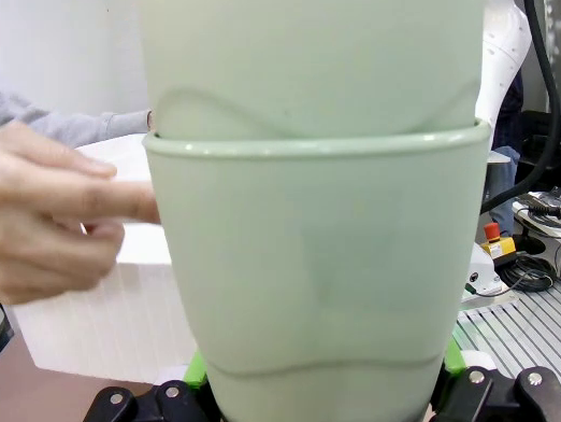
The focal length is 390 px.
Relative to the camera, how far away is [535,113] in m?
2.556

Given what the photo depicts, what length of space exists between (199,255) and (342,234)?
1.08 inches

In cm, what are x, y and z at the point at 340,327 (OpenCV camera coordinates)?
(1.1, 2.3, 7.3)

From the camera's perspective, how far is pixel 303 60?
0.056 meters

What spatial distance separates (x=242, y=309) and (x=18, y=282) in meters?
0.146

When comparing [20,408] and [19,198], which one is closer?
[19,198]

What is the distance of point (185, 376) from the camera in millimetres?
105

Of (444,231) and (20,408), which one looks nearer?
(444,231)

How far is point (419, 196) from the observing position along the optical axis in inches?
2.47

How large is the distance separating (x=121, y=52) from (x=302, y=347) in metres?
3.512

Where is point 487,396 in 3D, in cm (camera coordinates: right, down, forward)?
(5.3, 4.8, 8.2)

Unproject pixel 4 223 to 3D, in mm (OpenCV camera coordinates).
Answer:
(-125, 6, 146)

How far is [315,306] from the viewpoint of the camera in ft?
0.231

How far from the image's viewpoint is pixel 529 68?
2.988 m

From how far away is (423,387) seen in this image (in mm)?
88

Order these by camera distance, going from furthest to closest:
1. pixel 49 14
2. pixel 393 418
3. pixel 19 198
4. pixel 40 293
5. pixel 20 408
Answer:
pixel 49 14, pixel 20 408, pixel 40 293, pixel 19 198, pixel 393 418

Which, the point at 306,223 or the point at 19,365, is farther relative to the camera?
the point at 19,365

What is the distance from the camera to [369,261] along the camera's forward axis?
0.067 meters

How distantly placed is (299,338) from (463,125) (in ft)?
0.168

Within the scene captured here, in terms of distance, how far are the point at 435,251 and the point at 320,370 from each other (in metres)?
0.034

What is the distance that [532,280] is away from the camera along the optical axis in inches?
30.91

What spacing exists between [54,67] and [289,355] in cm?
258.0

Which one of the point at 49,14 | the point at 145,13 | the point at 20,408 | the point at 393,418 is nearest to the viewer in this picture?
the point at 145,13
